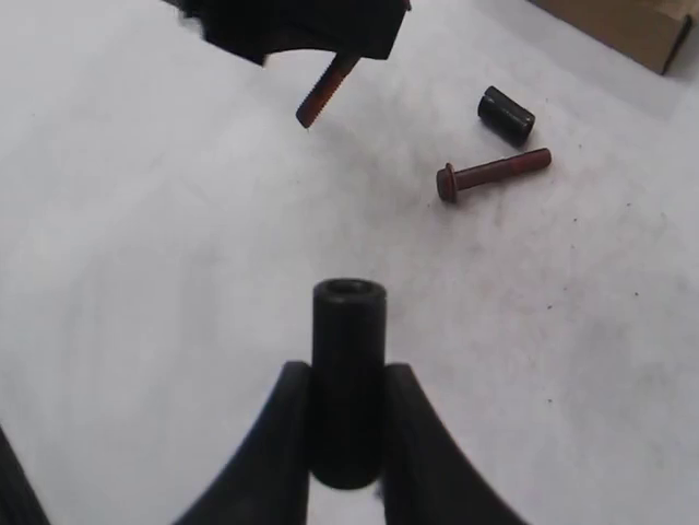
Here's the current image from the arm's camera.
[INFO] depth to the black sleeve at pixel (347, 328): 10.9 centimeters.
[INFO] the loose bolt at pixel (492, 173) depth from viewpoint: 32.5 centimeters.
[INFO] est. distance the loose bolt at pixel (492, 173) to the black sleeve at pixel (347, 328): 23.8 centimeters.
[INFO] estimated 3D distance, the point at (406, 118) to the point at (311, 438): 28.1 centimeters.
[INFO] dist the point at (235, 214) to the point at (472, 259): 14.8 centimeters.
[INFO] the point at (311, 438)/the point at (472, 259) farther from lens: The point at (472, 259).
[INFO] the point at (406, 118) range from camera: 36.1 centimeters.
